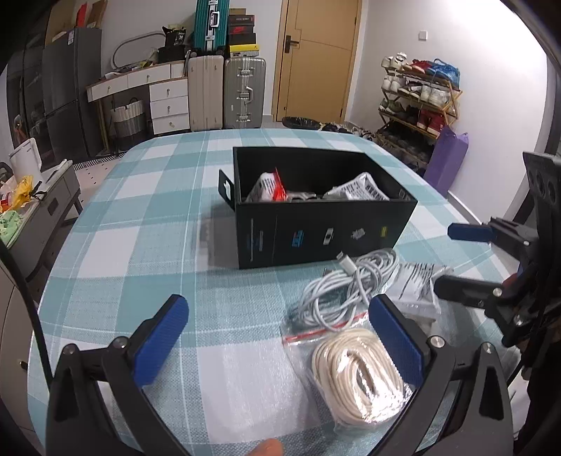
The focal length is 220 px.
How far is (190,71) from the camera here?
4.146 ft

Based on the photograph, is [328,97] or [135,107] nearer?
[135,107]

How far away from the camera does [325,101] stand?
7.160 ft

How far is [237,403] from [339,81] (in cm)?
279.3

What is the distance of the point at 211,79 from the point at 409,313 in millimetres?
1919

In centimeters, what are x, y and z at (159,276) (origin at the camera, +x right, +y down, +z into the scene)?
(-11.3, 4.1, 17.8)

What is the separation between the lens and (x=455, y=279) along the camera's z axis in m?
0.106

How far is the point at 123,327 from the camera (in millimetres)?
133

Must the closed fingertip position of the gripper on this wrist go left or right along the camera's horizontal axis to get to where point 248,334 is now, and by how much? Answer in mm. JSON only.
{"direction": "left", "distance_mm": 23}

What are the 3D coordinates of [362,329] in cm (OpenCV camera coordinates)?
(6.5, 7.5, 14.8)

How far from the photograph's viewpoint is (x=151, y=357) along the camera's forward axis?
6.4cm

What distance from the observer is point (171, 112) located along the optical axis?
1463 millimetres

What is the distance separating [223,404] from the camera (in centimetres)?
10.7

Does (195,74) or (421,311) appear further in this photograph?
(195,74)

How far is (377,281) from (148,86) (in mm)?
2101

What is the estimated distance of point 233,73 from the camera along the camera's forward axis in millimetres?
1378

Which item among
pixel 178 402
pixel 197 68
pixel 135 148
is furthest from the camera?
pixel 197 68

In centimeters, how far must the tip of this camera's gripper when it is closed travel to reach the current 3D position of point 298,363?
6.2

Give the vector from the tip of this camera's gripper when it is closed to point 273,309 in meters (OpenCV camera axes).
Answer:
(-0.005, 0.028, 0.039)

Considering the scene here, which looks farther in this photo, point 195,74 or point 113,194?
point 195,74

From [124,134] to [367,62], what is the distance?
2.630 meters

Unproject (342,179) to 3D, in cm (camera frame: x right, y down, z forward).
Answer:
(8.8, -7.6, 28.8)

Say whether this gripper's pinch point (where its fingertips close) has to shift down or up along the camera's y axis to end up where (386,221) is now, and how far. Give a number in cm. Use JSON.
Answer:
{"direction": "up", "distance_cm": 4.6}

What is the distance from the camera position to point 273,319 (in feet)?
0.534

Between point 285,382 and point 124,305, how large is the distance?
15.0cm

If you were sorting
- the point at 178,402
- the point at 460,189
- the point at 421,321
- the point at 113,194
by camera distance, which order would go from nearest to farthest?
the point at 178,402 < the point at 421,321 < the point at 113,194 < the point at 460,189

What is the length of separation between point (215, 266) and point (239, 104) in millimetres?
1807
